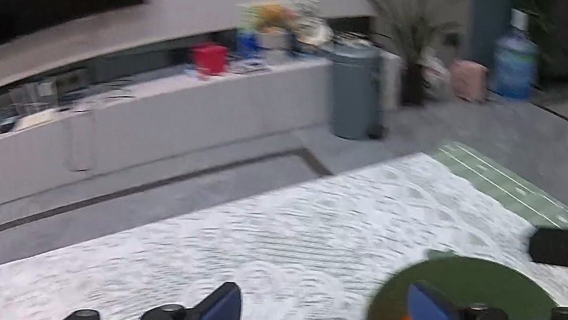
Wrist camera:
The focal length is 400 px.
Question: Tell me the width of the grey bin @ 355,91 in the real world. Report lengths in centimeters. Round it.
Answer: 24 centimeters

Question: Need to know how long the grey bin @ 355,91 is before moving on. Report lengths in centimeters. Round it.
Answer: 45 centimeters

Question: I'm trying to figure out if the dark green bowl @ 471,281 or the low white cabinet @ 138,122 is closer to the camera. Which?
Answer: The dark green bowl

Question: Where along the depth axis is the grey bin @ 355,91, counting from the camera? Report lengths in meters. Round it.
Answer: 1.69 meters

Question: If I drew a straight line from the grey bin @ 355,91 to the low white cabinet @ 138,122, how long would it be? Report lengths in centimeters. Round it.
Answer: 96 centimeters

